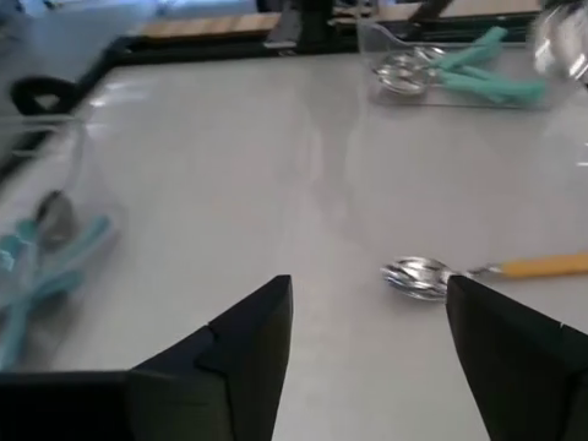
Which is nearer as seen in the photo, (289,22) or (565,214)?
(565,214)

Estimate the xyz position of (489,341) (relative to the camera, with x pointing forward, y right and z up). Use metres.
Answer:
(0.079, 0.041, -0.025)

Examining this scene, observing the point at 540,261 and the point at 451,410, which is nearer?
the point at 451,410

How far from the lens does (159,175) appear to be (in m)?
0.48

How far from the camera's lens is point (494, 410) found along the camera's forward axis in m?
0.08

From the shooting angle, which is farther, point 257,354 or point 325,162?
point 325,162

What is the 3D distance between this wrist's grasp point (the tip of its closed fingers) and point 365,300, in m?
0.23

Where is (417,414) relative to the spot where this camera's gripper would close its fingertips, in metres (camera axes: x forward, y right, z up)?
(0.152, 0.063, -0.112)

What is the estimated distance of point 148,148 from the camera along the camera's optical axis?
1.721 feet

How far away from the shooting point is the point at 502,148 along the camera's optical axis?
0.41 meters

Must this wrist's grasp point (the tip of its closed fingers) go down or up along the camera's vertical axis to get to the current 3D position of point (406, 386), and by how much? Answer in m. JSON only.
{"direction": "down", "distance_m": 0.098}

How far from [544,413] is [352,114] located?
470 millimetres

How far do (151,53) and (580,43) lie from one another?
0.62m

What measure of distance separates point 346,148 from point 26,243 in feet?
1.14

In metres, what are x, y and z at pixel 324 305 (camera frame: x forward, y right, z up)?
(0.329, 0.026, -0.071)

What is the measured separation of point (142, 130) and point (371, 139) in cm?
30.9

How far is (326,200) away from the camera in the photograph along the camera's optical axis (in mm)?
409

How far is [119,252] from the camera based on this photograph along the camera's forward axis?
41.3cm

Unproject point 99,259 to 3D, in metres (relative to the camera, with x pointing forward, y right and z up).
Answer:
(0.411, -0.191, -0.038)

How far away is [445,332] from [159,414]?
0.948ft

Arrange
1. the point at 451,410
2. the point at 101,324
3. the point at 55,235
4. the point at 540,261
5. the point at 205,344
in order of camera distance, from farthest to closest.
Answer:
the point at 55,235, the point at 101,324, the point at 540,261, the point at 451,410, the point at 205,344

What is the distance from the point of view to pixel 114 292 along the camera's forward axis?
38.1cm

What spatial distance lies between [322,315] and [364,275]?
51 millimetres

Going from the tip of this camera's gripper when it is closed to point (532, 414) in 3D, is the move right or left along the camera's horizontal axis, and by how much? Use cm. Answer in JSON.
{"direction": "right", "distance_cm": 2.1}

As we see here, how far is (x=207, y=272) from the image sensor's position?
1.232 feet

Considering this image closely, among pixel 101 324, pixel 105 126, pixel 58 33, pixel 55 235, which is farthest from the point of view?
pixel 58 33

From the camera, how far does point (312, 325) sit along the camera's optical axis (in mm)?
319
